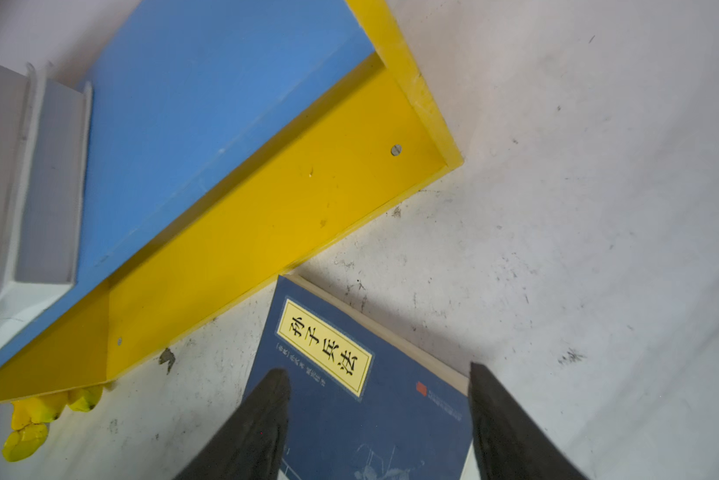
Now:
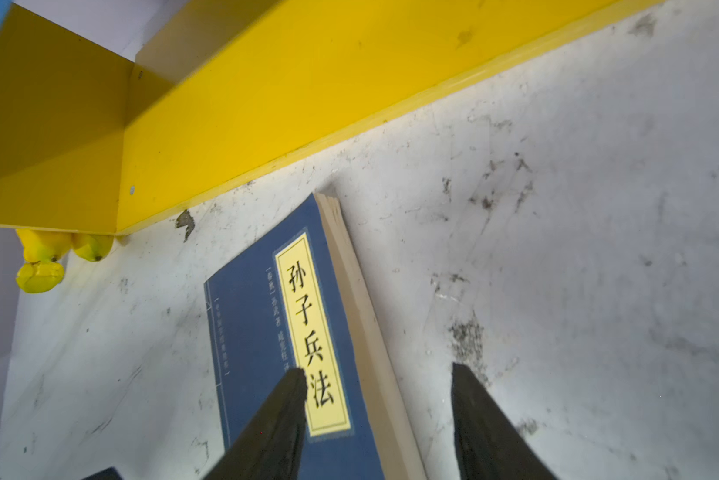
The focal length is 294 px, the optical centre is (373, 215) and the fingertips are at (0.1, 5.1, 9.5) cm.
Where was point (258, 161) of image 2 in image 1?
[223, 302]
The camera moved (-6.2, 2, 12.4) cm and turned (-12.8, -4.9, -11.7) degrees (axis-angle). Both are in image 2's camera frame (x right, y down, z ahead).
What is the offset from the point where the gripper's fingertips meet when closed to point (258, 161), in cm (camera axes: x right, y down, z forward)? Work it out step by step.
In image 1: (223, 302)
Lens distortion: small, but non-square pixels can throw off triangulation
Depth ≈ 21.1 cm
Right of the camera ≈ -8.3 cm
Down from the camera ≈ -3.6 cm
Offset = (right, down, depth) - fingertips = (-8.3, -3.6, 21.1) - (0.1, 5.1, 9.5) = (-8.4, -8.7, 11.6) cm
Between the fingers? no
